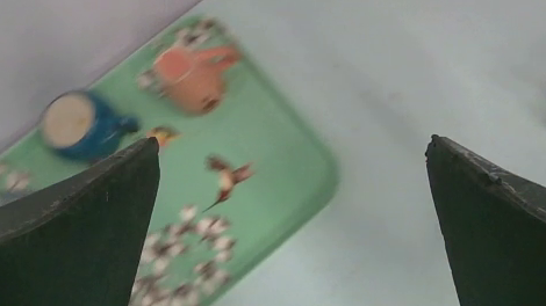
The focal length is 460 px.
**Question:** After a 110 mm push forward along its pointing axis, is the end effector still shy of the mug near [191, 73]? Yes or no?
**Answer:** yes

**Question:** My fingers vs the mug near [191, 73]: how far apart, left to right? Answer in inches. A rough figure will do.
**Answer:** left by 4 in

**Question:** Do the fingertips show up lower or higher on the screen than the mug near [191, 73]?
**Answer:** lower

